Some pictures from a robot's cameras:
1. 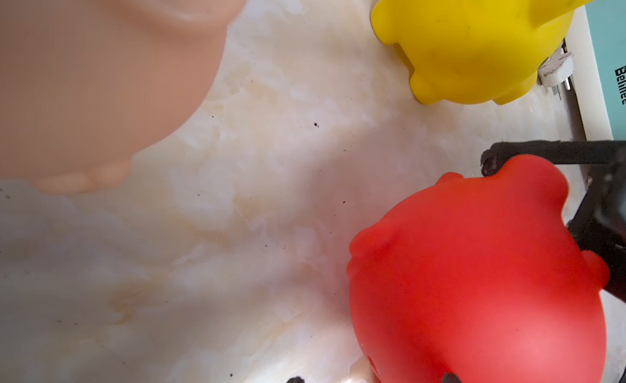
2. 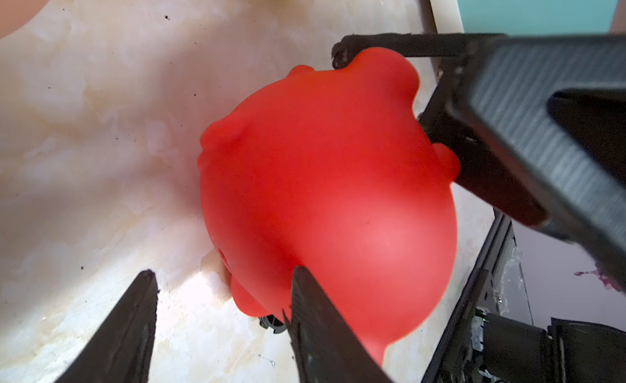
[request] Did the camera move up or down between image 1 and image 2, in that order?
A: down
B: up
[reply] A
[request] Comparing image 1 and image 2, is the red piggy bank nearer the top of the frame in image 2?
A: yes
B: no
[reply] A
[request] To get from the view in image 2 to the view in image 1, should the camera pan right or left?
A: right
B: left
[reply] B
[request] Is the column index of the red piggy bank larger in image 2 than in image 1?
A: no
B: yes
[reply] A
